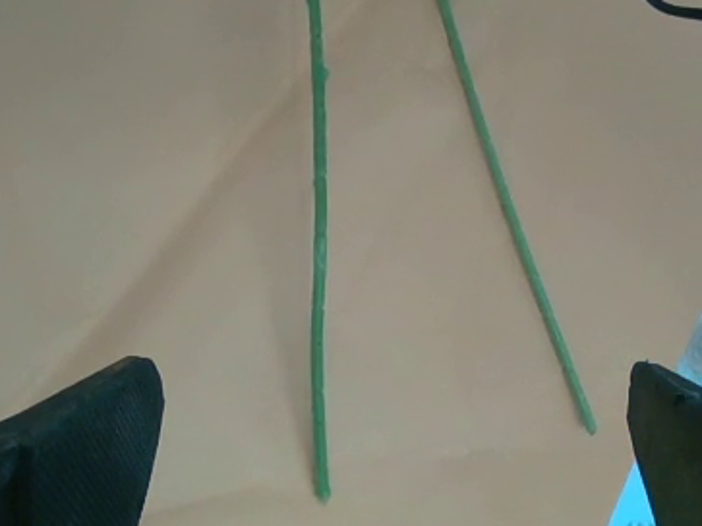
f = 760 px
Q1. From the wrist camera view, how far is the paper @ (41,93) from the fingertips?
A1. Approximately 208 mm.

